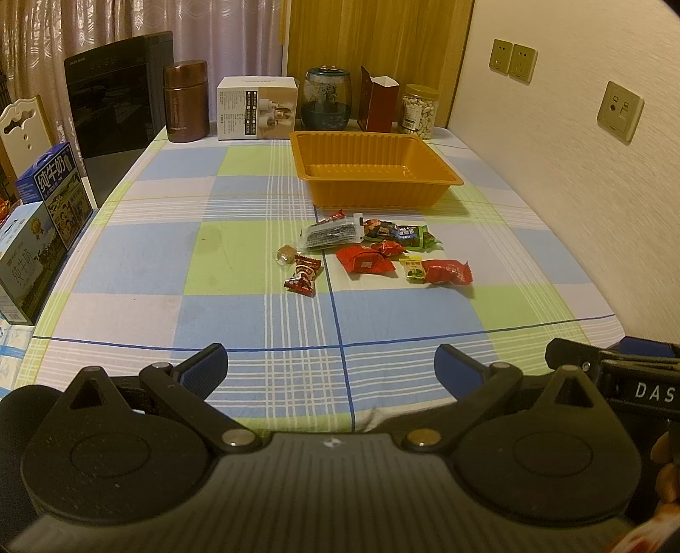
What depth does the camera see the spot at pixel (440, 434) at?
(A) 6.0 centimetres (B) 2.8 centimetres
A

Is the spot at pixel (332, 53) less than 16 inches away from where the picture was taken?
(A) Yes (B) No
B

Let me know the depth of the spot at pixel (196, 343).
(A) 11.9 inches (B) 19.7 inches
A

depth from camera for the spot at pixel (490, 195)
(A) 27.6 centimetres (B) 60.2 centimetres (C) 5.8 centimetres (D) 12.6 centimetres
B

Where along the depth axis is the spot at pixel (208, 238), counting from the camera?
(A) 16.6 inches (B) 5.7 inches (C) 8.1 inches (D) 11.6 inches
A

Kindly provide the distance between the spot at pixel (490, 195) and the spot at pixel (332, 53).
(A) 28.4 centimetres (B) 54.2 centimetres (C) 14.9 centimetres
B

